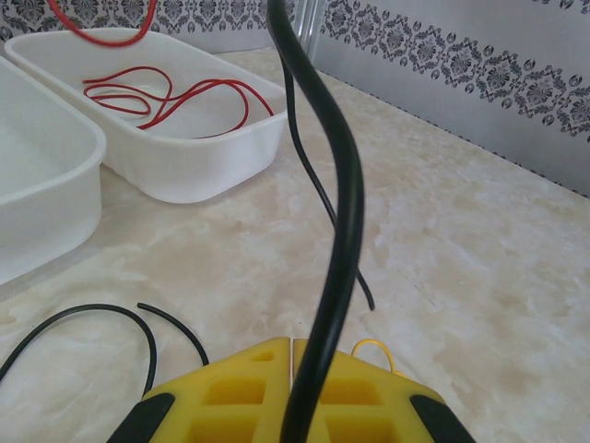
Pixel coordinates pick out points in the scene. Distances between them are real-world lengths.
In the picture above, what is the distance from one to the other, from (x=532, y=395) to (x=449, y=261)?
11.0 cm

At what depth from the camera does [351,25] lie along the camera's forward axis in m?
0.647

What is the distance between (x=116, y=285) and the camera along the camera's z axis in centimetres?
22.1

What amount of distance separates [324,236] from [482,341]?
0.436 ft

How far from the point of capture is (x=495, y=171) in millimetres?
449

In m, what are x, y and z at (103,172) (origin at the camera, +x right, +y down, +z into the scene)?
(-0.155, -0.044, 0.303)

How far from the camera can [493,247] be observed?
0.324m

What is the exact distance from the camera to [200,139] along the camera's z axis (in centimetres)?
24.1

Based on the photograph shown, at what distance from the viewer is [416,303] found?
0.256 metres

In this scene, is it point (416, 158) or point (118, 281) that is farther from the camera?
point (416, 158)

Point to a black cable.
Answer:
(347, 203)

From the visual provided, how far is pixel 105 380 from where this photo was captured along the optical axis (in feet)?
0.583

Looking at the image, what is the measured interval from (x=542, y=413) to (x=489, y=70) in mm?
491

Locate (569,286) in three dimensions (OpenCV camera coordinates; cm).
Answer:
(23.6, 5.2, 30.2)

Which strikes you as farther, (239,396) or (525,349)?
(525,349)

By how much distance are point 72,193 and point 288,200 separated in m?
0.171

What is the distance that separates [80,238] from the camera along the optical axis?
227 millimetres

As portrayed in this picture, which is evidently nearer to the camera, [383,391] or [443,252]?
[383,391]
